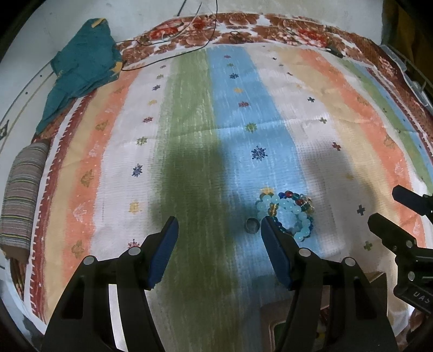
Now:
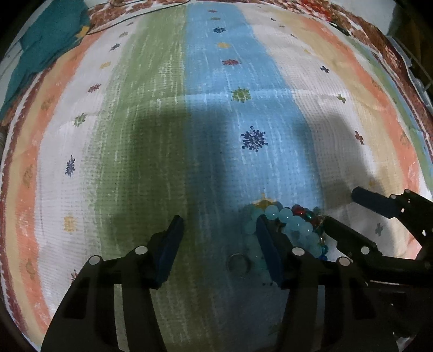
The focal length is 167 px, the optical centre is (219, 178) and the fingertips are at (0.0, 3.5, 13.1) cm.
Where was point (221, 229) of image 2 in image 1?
[241, 204]
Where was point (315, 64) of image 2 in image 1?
[304, 97]
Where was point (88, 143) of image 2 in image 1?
[152, 156]
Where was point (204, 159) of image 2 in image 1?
[230, 166]
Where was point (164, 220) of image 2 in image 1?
[207, 200]
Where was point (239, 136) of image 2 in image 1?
[250, 152]
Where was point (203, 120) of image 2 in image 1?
[228, 144]
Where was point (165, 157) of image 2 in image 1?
[207, 165]
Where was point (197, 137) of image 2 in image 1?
[226, 153]
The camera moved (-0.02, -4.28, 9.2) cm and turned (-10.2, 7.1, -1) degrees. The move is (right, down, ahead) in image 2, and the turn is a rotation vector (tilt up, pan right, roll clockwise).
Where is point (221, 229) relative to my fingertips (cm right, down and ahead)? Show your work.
In image 1: (241, 204)
Lens distortion: small
Without the rotation = (241, 204) rotated by (10.2, -7.1, 1) degrees = (220, 174)
Disparity in y = 174 - 229 = -55 px
Pixels from centre = 174 - 178 = -4 px
Depth = (focal length * move down - pixels from centre * move ahead) / disparity = (167 * (-4.28) - (-4) * 9.2) / (-55) = (-714.76 - (-36.8)) / (-55) = -677.96 / (-55) = 12.3 cm
Right of the camera = (x - centre x) * depth / focal length = (221 - 219) * 12.3 / 167 = 0.1 cm
Down from the camera = (y - centre y) * depth / focal length = (229 - 178) * 12.3 / 167 = 3.8 cm
From the fingertips = (right, down, depth) - fingertips = (0.1, 3.8, 12.3) - (0.0, 3.5, 13.1) = (0.1, 0.3, -0.8) cm
Between the fingers? yes
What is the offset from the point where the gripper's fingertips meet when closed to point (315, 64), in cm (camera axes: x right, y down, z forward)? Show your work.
In image 1: (304, 97)
Lens distortion: too large to triangulate
Estimated depth ≈ 17.9 cm
Right of the camera ≈ 14.9 cm
Down from the camera ≈ -17.7 cm
From the fingertips = (right, down, depth) - fingertips = (14.9, -17.7, 17.9) - (0.0, 3.5, 13.1) = (14.9, -21.2, 4.8) cm
Between the fingers? no
